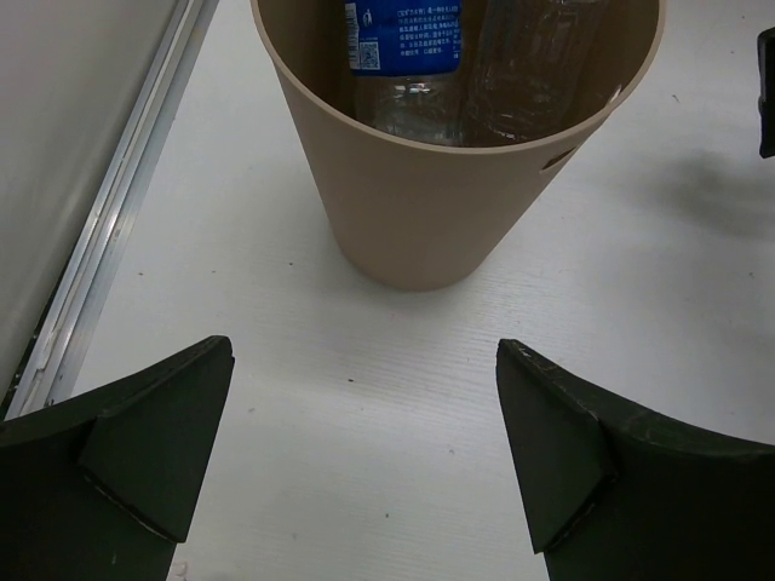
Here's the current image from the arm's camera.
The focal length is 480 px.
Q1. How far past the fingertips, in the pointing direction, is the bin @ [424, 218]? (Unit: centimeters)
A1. Around 11.8 cm

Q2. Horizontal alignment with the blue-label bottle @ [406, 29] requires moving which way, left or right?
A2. Right

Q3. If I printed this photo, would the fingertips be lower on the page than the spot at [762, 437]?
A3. No

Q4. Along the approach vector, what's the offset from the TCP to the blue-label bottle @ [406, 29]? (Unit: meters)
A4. Around 0.167 m

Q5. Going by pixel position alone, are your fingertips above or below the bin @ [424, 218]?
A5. Below

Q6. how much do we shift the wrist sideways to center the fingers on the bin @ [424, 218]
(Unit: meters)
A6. Right 0.030 m

